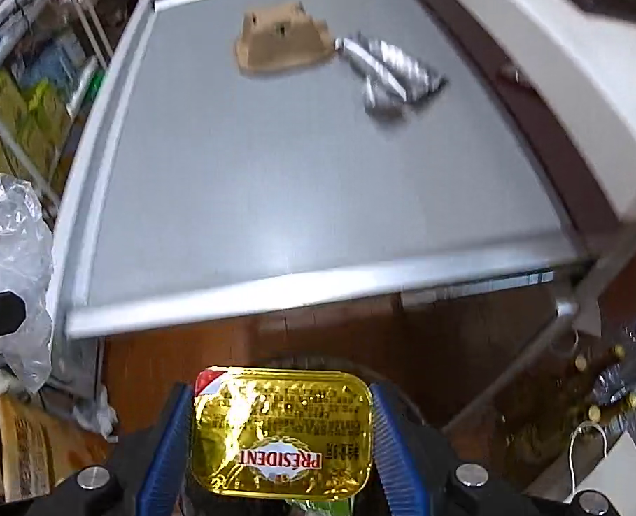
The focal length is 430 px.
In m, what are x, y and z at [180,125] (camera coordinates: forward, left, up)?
(0.368, 0.124, 0.123)

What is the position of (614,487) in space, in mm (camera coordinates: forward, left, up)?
(526, -519, -371)

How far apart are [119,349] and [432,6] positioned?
40.38 inches

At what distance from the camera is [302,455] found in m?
0.101

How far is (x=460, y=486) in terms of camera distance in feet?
0.227

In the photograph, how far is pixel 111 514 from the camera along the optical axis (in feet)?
0.197

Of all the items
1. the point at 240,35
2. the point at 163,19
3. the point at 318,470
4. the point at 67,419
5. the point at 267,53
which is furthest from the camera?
the point at 67,419

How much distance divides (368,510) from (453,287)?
42.7 centimetres

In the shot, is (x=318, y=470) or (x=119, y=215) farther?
(x=119, y=215)

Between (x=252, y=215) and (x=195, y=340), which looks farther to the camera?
(x=195, y=340)

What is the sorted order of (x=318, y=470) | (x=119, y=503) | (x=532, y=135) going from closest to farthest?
1. (x=119, y=503)
2. (x=318, y=470)
3. (x=532, y=135)

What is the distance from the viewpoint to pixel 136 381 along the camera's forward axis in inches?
38.24

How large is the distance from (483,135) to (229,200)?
20.9 cm

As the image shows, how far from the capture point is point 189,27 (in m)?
0.487

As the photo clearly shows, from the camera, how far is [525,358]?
362mm

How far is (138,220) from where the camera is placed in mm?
311

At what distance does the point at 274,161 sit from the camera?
12.92 inches

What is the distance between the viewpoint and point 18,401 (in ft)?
2.146

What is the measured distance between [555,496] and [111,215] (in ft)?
2.599

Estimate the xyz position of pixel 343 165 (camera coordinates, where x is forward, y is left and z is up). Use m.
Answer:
(0.319, -0.020, 0.070)

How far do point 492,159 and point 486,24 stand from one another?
0.355 ft

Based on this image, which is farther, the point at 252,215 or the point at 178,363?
the point at 178,363

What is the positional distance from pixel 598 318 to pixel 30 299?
846 mm
